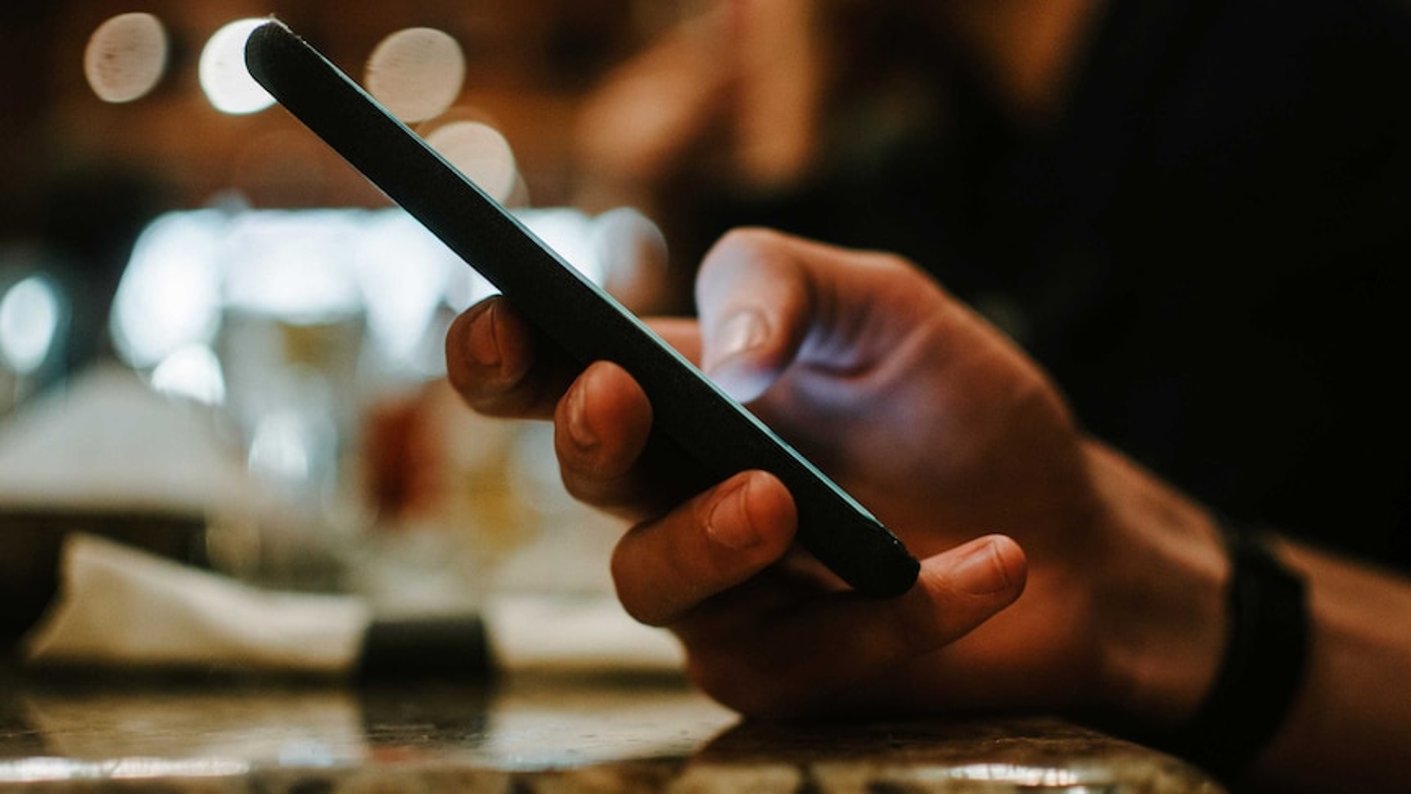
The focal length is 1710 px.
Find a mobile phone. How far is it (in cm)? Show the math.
Pixel: (575, 310)
Endpoints: (251, 35), (909, 585)
Apparent size = √((909 - 251)² + (585 - 35)²) = 858 px
Physical size ≈ 14.7 cm
Distance from the camera = focal length · physical size / apparent size = 1710 · 14.7 / 858 = 29.3 cm
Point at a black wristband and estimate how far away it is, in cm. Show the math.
Pixel: (1253, 660)
Endpoints: (1226, 775), (1272, 555)
Apparent size = √((1272 - 1226)² + (775 - 555)²) = 225 px
Physical size ≈ 5.6 cm
Distance from the camera = focal length · physical size / apparent size = 1710 · 5.6 / 225 = 42.6 cm
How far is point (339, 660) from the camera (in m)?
0.417
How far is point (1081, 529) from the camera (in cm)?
42.2
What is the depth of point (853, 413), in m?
0.414
